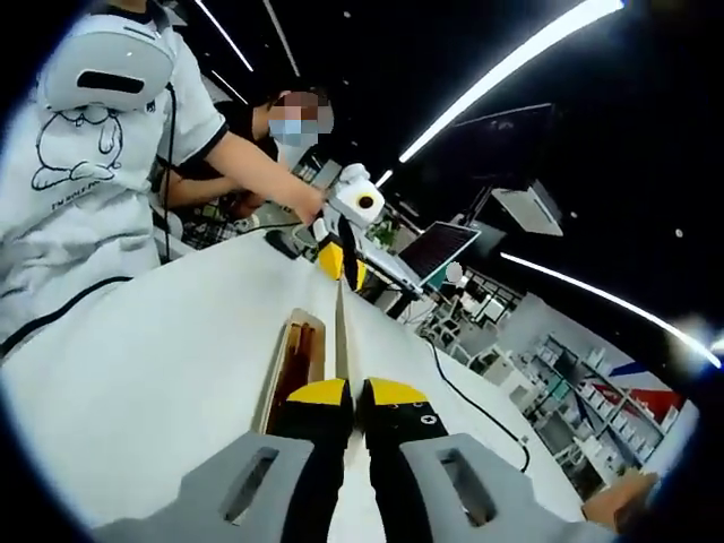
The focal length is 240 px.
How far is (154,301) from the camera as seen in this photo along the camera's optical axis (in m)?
0.164

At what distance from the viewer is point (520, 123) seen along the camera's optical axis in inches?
20.83

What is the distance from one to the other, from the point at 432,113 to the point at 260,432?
3696 millimetres

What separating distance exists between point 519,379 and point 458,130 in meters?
3.201

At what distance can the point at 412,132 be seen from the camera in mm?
3640

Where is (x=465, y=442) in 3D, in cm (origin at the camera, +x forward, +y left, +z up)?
(5.0, -3.0, -4.9)

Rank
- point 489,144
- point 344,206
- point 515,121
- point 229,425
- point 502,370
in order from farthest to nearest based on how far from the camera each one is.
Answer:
point 502,370 > point 489,144 > point 515,121 > point 344,206 > point 229,425

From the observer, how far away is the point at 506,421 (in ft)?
1.651

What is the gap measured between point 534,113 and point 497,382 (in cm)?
312.4

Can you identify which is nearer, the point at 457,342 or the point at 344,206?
the point at 344,206

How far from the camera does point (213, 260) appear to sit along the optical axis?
304mm

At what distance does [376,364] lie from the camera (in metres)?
0.379

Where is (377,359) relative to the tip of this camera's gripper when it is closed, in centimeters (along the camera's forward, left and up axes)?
(27.5, -2.2, -10.0)

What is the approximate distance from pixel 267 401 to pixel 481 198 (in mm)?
884

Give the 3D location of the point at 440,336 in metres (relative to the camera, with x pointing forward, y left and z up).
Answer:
(3.916, -1.438, -1.146)

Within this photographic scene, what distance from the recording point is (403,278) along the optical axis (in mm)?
633

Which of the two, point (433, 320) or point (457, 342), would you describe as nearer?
point (457, 342)

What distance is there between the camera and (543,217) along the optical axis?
2433 mm

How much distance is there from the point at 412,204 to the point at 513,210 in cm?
277.4

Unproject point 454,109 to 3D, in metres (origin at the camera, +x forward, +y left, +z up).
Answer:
(2.019, -1.044, 1.774)

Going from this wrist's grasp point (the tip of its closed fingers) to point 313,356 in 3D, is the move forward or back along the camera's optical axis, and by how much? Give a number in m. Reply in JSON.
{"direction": "forward", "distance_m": 0.145}

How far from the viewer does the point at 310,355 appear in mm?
271

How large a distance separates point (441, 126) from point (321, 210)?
2986mm

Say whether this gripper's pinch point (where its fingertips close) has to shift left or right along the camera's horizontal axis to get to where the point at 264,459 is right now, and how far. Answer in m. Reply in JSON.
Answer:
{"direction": "left", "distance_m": 0.037}

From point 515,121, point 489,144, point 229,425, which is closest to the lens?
point 229,425

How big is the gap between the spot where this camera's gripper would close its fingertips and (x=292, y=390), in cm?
12.4

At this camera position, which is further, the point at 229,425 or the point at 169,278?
the point at 169,278
